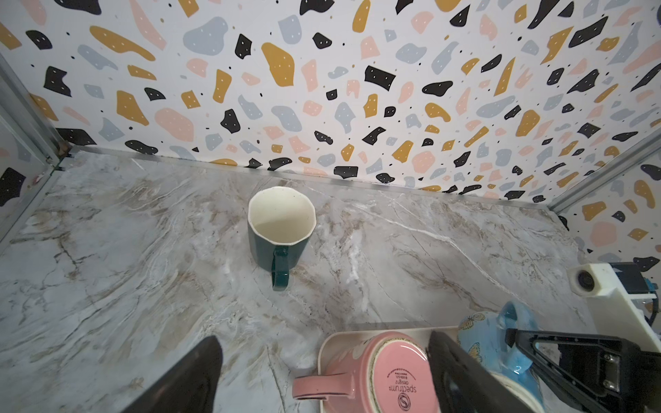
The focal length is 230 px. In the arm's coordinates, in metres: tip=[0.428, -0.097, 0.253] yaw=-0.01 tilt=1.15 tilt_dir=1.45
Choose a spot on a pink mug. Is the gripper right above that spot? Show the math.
Pink mug: at (377, 379)
Going straight down, the gripper lands at: (275, 394)
Error right in the picture: about 0.078 m
Error up in the picture: about 0.004 m
Picture right, in the arm's axes = (cos(yaw), sin(yaw)) = (cos(-0.01), sin(-0.01)) = (1.000, -0.010)
Picture up, in the arm's axes = (-sin(yaw), cos(yaw)) = (0.010, 1.000)
Move = error right * picture right + error up * picture up = 0.078 * (1.000, -0.010) + 0.004 * (0.010, 1.000) = (0.078, 0.003) m
Target = tip + move = (0.428, -0.097) + (0.078, 0.003) = (0.506, -0.094) m
Length of the move = sqrt(0.078^2 + 0.003^2) = 0.078 m
Lined up (within 0.02 m)? 0.078 >= 0.02, so no
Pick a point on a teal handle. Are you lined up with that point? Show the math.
Teal handle: at (281, 263)
Going straight down, the gripper lands at: (275, 394)
Error right in the picture: about -0.015 m (as if seen from straight overhead; perspective puts the point's pixel right of the landing spot)
Error up in the picture: about 0.110 m
Picture right, in the arm's axes = (cos(yaw), sin(yaw)) = (cos(-0.01), sin(-0.01)) = (1.000, -0.010)
Picture up, in the arm's axes = (-sin(yaw), cos(yaw)) = (0.010, 1.000)
Move = error right * picture right + error up * picture up = -0.015 * (1.000, -0.010) + 0.110 * (0.010, 1.000) = (-0.014, 0.110) m
Target = tip + move = (0.428, -0.097) + (-0.014, 0.110) = (0.414, 0.013) m
Length of the move = sqrt((-0.014)^2 + 0.110^2) = 0.111 m
Lined up (within 0.02 m)? 0.111 >= 0.02, so no
